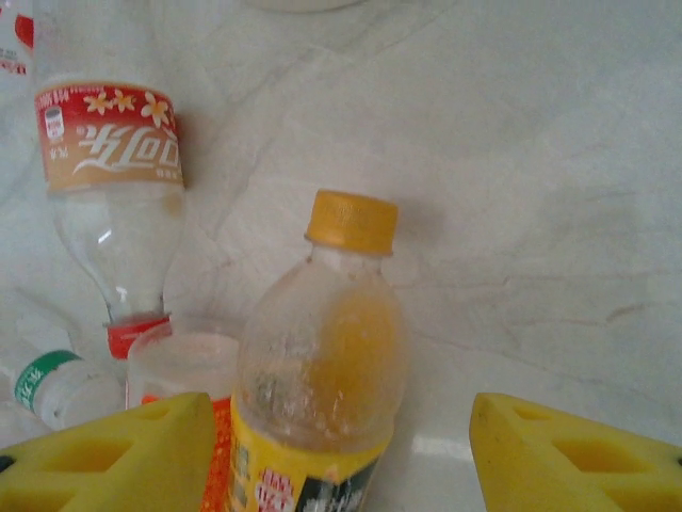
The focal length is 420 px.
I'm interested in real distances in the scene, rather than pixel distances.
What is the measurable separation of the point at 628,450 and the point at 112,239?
0.204 m

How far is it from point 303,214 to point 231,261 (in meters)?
0.052

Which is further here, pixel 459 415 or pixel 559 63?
pixel 459 415

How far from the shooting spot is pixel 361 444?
139 mm

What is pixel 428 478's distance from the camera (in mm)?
176

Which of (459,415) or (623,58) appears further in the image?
(459,415)

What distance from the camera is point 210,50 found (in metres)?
0.215

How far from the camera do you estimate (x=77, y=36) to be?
0.270m

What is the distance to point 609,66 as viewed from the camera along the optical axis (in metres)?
0.133

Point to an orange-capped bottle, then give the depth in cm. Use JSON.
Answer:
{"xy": [320, 373], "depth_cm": 13.3}

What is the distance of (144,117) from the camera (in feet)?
0.633

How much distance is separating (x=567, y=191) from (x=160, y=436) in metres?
0.140

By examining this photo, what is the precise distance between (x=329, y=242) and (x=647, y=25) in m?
0.118

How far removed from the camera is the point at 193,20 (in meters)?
0.219

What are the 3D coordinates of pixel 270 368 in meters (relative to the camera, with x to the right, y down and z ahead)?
(-0.022, 0.037, 0.139)

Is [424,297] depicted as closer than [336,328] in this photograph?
No

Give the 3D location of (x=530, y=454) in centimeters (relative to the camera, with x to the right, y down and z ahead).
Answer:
(3.1, 3.1, 6.6)

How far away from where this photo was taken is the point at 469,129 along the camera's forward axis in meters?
0.156
